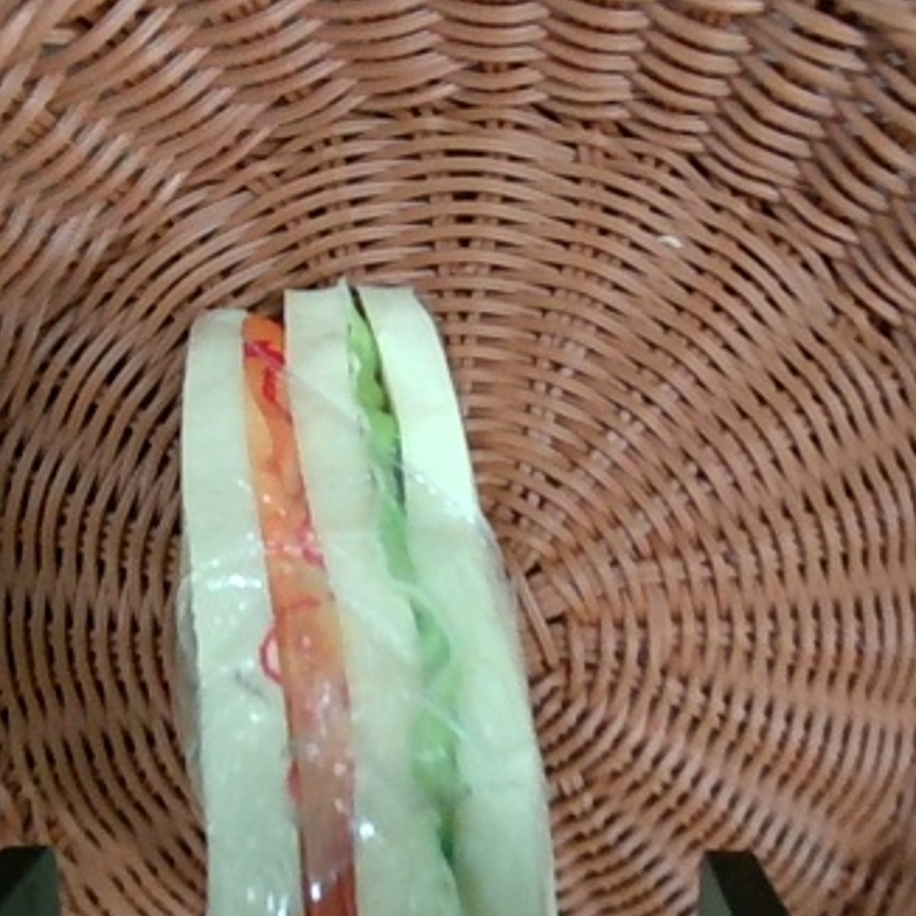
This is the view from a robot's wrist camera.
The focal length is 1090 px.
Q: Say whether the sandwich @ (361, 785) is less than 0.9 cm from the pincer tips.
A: no
